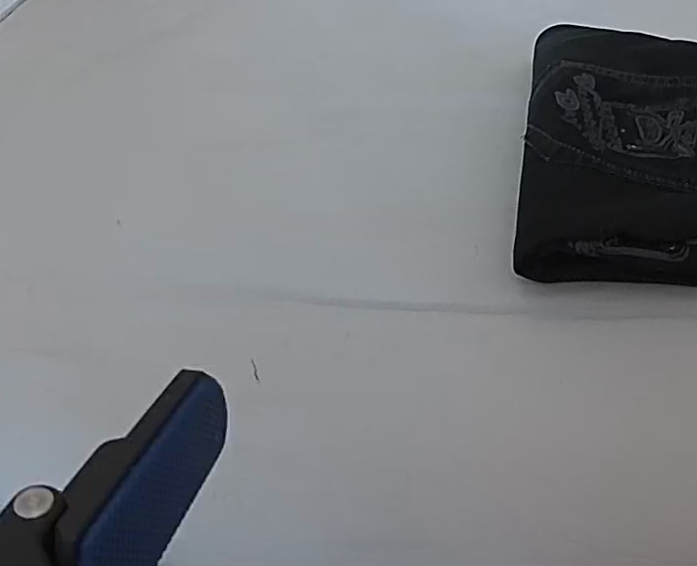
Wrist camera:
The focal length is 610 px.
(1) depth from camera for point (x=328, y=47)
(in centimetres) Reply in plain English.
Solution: The distance from the camera to point (x=328, y=47) is 58.0 centimetres.
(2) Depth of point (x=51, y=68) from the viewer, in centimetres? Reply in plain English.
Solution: From the lens, point (x=51, y=68) is about 69.5 centimetres away.
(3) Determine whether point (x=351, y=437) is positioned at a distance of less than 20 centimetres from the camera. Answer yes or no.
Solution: No
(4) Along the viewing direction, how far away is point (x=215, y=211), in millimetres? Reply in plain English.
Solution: From where the picture was taken, point (x=215, y=211) is about 415 millimetres away.
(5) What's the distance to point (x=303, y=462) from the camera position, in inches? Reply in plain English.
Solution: The distance between the lens and point (x=303, y=462) is 10.6 inches.
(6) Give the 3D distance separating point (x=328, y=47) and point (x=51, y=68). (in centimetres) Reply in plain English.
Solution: The segment joining point (x=328, y=47) and point (x=51, y=68) has a length of 39.2 centimetres.
